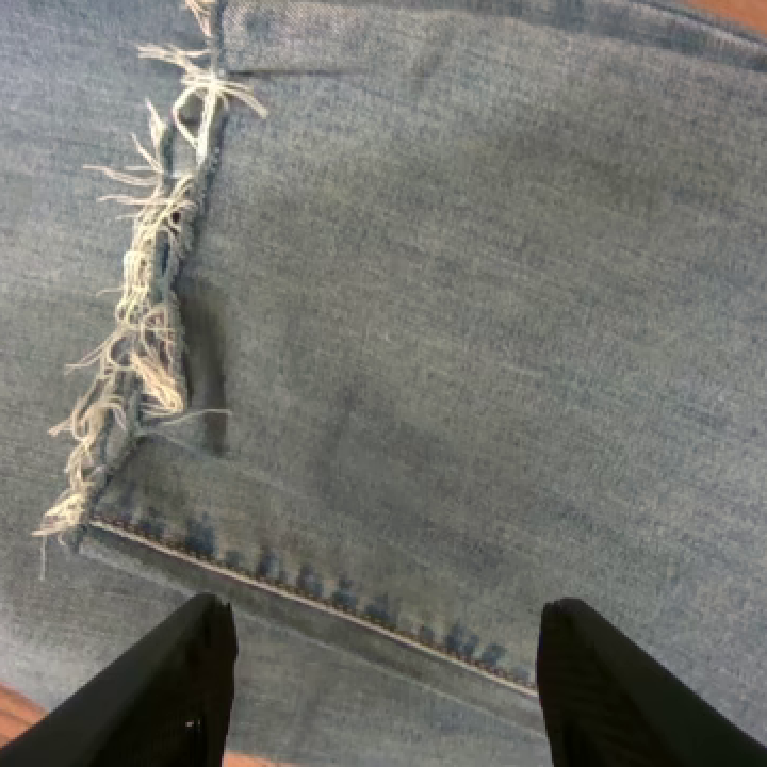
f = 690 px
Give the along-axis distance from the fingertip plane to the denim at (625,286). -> Roughly 11.5 cm.
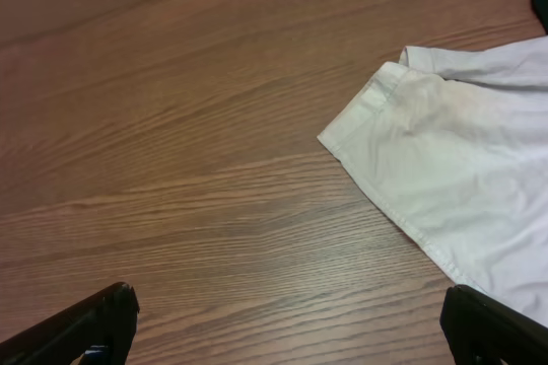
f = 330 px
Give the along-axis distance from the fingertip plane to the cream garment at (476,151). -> Roughly 25.3 cm.
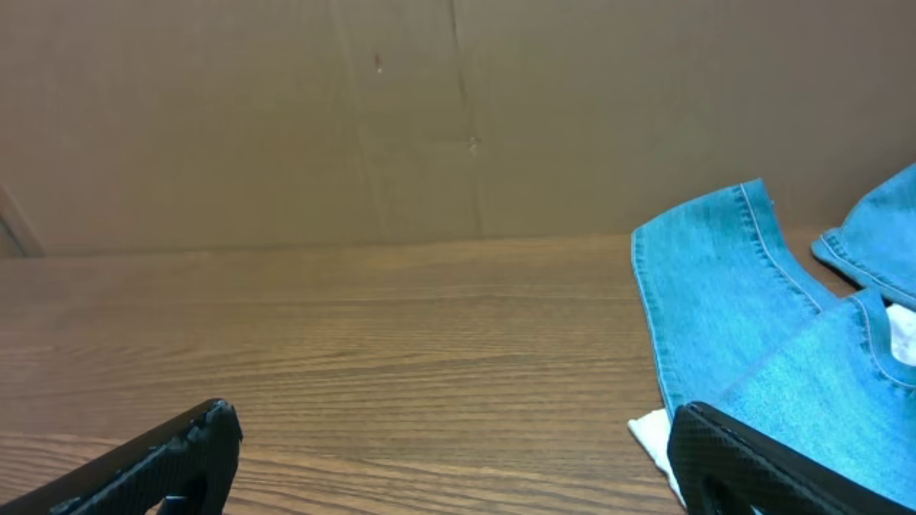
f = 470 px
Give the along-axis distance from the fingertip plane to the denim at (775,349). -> Roughly 21.3 cm.
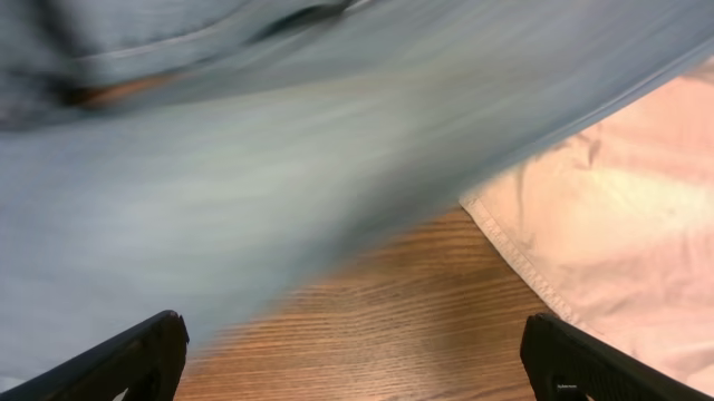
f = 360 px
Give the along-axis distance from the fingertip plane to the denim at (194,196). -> Roughly 18.1 cm.
